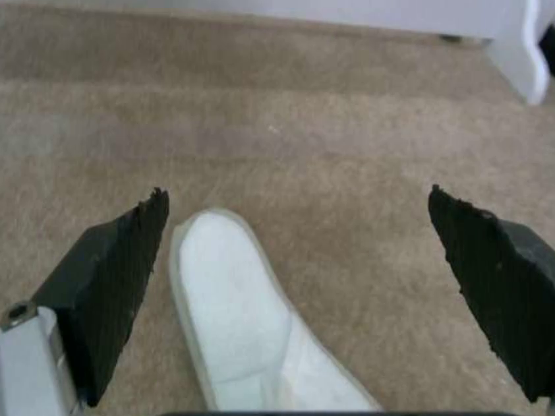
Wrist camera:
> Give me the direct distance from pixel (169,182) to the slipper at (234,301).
About 13.8 centimetres
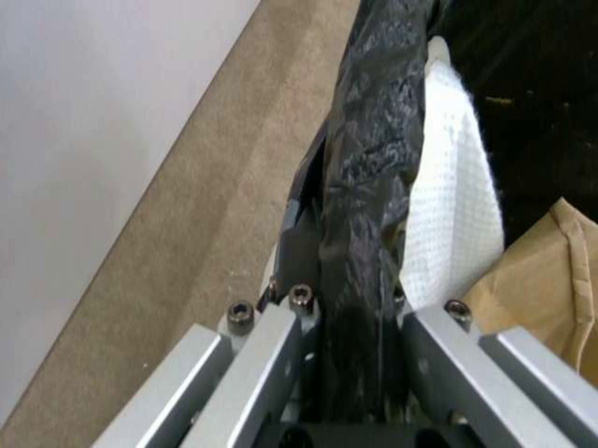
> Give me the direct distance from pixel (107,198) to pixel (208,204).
About 16.4 centimetres
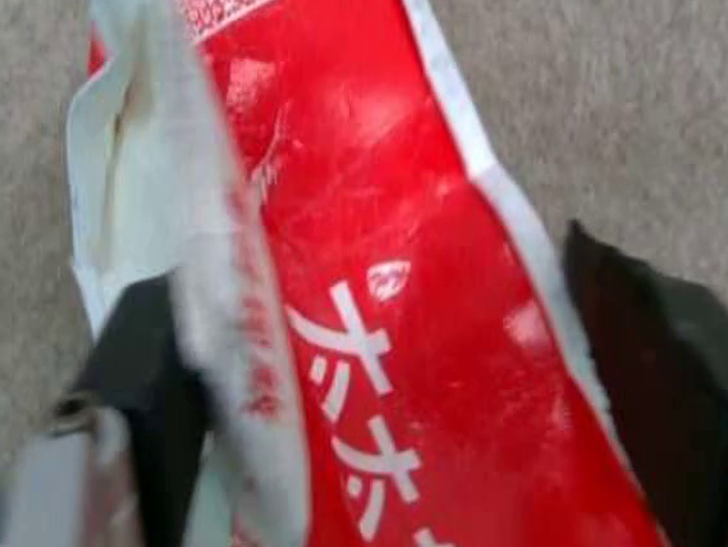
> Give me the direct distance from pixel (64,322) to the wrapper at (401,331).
About 9.4 centimetres
